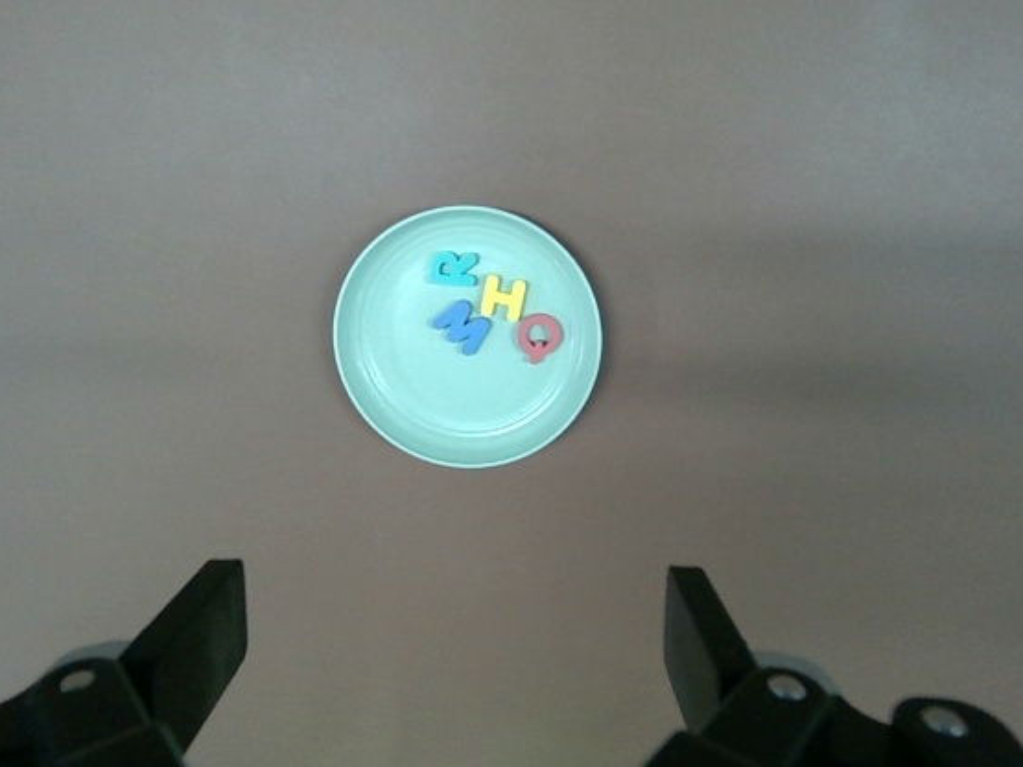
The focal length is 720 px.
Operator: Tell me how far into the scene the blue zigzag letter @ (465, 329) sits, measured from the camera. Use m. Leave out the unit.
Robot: 0.542
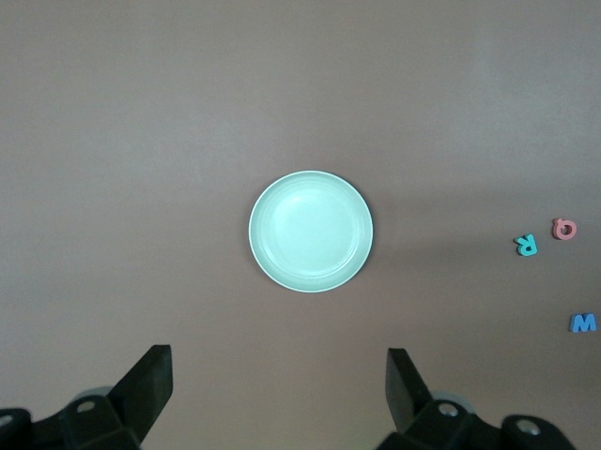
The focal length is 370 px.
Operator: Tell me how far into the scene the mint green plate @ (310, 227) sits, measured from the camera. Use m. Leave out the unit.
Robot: 0.606
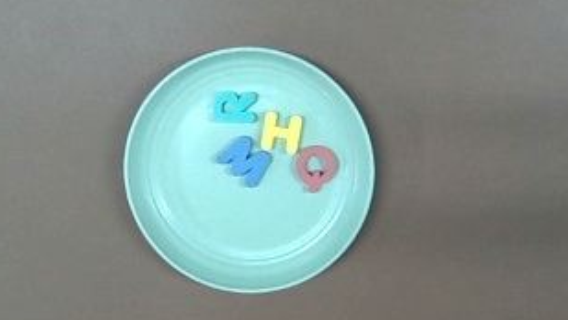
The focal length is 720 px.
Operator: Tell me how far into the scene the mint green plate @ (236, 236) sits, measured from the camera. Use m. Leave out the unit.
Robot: 0.598
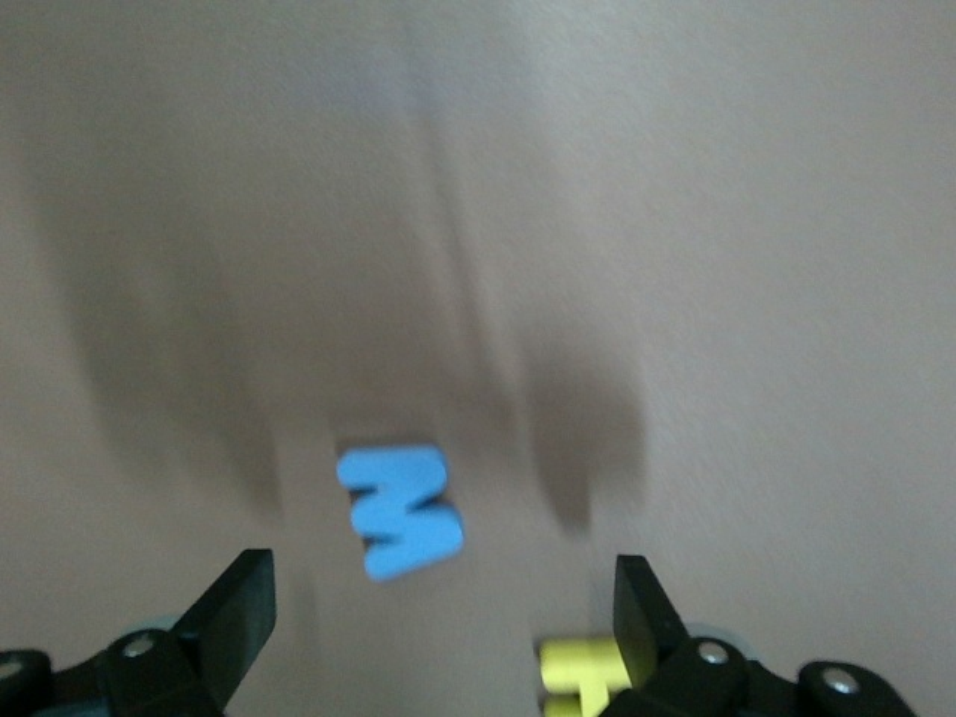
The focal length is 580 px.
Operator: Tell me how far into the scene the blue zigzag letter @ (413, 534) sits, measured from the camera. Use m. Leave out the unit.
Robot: 0.170
